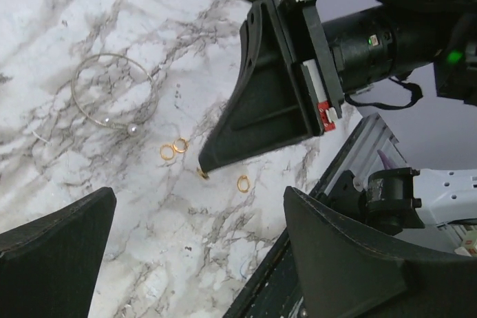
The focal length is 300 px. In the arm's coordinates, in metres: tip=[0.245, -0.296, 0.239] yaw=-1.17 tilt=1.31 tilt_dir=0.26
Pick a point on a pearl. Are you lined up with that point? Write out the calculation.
Pearl: at (133, 129)
Where the gripper would land if lowered vertically: (106, 242)
Error right in the picture ≈ 0.014 m
Error up in the picture ≈ 0.141 m
Picture right, in the arm's axes = (cos(yaw), sin(yaw)) = (cos(-1.17), sin(-1.17)) = (0.390, -0.921)
Picture up, in the arm's axes = (-sin(yaw), cos(yaw)) = (0.921, 0.390)
Move = error right × picture right + error up × picture up = 0.014 × (0.390, -0.921) + 0.141 × (0.921, 0.390) = (0.135, 0.042) m
Target = tip + move = (0.245, -0.296) + (0.135, 0.042) = (0.380, -0.254) m
Distance to move = √(0.135² + 0.042²) = 0.141 m
Lined up (within 0.02 m)? 0.141 ≥ 0.02, so no
